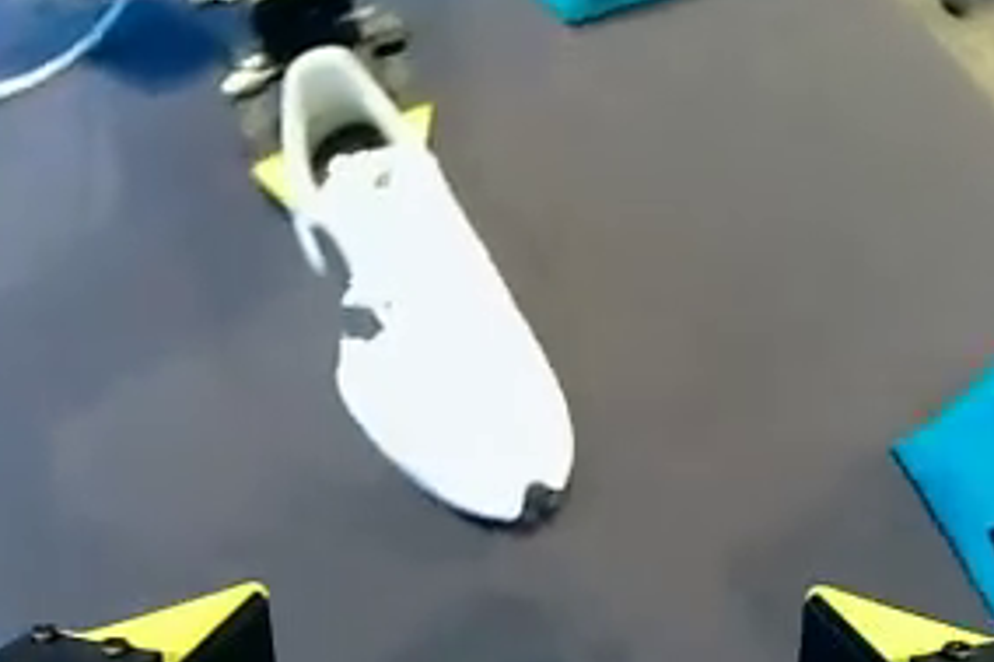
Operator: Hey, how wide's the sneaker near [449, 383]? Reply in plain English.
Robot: The physical width of the sneaker near [449, 383] comes out to 9.1 cm.
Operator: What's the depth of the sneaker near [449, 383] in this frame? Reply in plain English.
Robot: Looking through the camera, the sneaker near [449, 383] is about 37.3 cm away.
